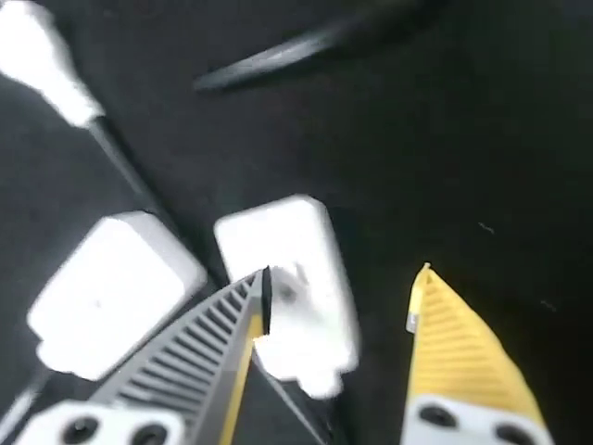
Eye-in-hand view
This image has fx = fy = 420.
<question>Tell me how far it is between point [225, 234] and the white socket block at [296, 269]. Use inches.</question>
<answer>1 in</answer>
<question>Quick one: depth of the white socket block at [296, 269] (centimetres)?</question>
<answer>12 cm</answer>
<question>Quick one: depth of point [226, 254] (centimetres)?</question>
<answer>13 cm</answer>
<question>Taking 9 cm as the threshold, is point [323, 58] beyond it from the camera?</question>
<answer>Yep</answer>
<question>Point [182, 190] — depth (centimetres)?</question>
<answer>14 cm</answer>
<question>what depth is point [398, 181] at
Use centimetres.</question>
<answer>13 cm</answer>
